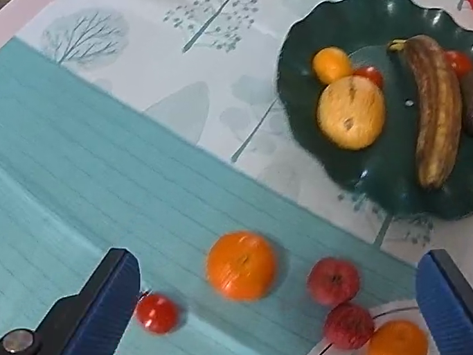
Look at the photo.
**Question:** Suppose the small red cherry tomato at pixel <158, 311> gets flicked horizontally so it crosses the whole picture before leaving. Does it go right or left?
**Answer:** Right

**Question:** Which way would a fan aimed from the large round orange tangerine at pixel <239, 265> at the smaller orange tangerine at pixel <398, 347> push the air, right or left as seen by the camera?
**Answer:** Right

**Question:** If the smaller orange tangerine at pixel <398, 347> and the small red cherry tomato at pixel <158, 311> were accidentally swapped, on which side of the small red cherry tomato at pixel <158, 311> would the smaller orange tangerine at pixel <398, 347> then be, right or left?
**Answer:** Left

